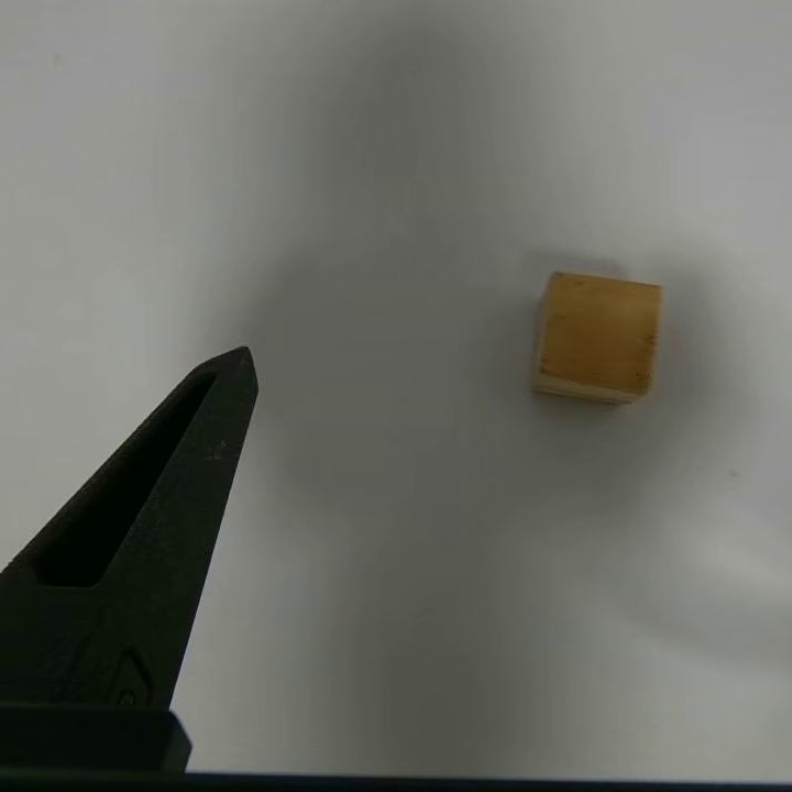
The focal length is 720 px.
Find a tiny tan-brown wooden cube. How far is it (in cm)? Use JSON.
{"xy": [596, 334], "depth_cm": 17.2}
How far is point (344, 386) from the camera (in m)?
0.193
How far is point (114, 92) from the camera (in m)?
0.208
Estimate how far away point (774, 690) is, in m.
0.191
